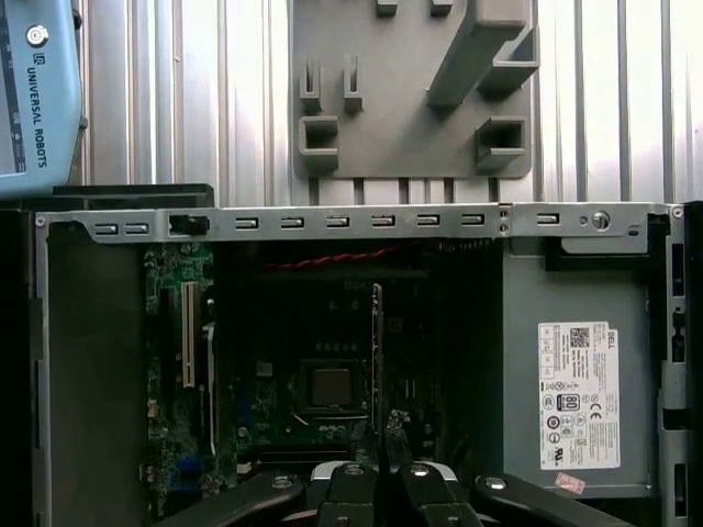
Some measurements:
[INFO] the spot at pixel (253, 87) z distance from camera: 38 cm.
[INFO] measured depth of the spot at pixel (326, 99): 38 cm.
[INFO] the spot at pixel (190, 62) observed depth: 38 cm.
[INFO] z offset the spot at pixel (473, 192) from the spot at pixel (110, 412): 7 cm.
[INFO] distance between the spot at pixel (509, 338) and the spot at pixel (545, 44): 30 cm.
